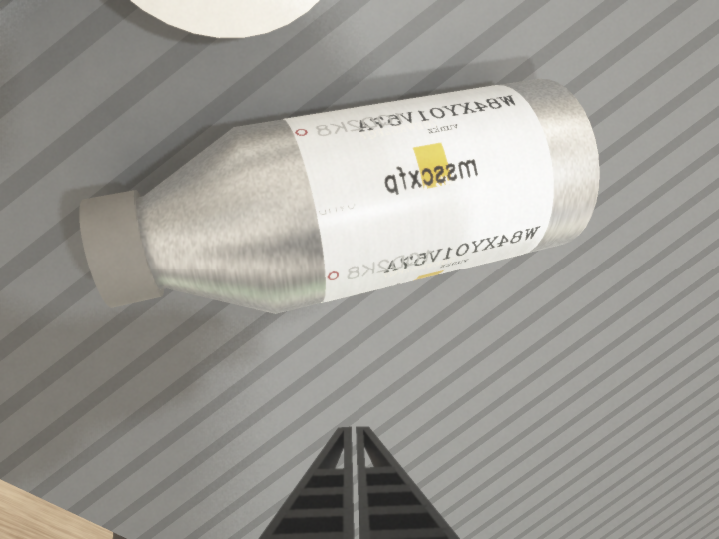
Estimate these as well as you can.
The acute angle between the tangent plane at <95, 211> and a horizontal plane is 71 deg.
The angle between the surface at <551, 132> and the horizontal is 42 deg.
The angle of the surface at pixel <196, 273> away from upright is 62 deg.
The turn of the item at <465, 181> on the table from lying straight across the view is 4 deg.
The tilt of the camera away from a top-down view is 35 deg.
